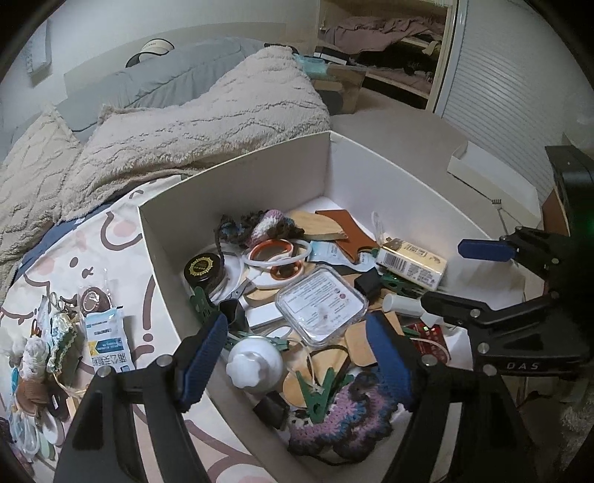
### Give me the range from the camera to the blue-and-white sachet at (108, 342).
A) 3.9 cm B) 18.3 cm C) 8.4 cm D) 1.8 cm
B)

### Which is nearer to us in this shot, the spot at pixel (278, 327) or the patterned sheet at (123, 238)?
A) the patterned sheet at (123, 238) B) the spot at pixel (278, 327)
B)

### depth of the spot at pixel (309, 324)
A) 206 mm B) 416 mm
A)

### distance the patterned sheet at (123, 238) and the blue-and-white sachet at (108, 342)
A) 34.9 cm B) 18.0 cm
B)

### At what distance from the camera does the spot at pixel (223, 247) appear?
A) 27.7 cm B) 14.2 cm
A)

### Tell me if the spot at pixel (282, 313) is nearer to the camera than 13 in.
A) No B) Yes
B)

